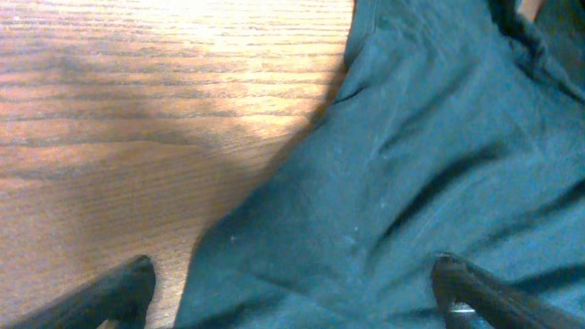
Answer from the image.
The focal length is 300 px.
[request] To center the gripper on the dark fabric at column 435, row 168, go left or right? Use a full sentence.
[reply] To line up with the dark fabric at column 435, row 168, the gripper must shift right.
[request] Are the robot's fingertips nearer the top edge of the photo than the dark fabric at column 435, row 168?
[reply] No.
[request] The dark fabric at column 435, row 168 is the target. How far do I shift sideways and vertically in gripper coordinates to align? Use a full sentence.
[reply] The in-plane displacement from the gripper axis to the dark fabric at column 435, row 168 amounts to 122 millimeters to the right and 43 millimeters down.
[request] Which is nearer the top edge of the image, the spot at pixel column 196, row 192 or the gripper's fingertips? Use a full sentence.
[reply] The spot at pixel column 196, row 192 is nearer the top of the image than the gripper's fingertips.
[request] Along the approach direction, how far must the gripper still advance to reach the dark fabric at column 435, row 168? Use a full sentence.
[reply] In the gripper's forward direction, the gap from the tips to the dark fabric at column 435, row 168 measures 158 millimeters.
